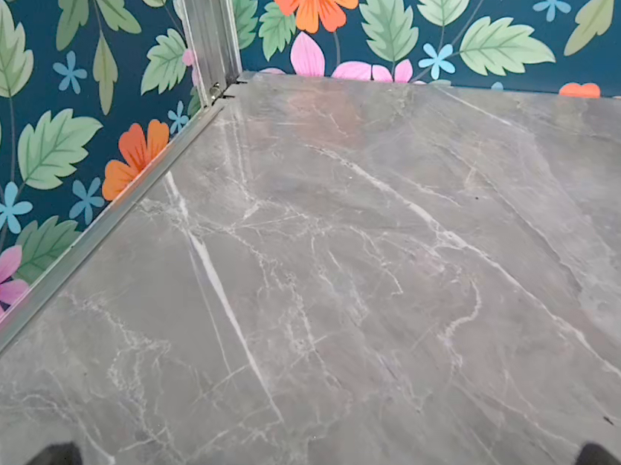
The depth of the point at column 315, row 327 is 0.25 m.
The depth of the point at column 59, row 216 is 0.38 m.
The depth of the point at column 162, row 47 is 0.46 m.
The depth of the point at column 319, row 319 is 0.25 m.
